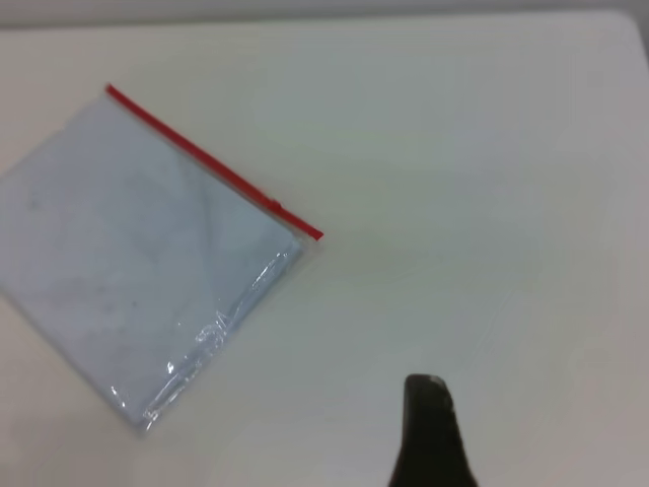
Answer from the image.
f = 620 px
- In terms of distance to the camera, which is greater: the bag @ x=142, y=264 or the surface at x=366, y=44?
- The surface at x=366, y=44 is the farther one.
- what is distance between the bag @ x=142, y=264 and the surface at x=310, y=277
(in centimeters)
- That's roughly 15.8 centimeters.
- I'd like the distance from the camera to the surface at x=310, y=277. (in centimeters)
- Roughly 55.8 centimeters from the viewpoint.
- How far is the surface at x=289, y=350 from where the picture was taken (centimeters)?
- 53.0 centimeters, roughly.
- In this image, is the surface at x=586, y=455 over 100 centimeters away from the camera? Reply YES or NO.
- NO.
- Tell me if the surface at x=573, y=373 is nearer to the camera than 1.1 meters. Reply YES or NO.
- YES.
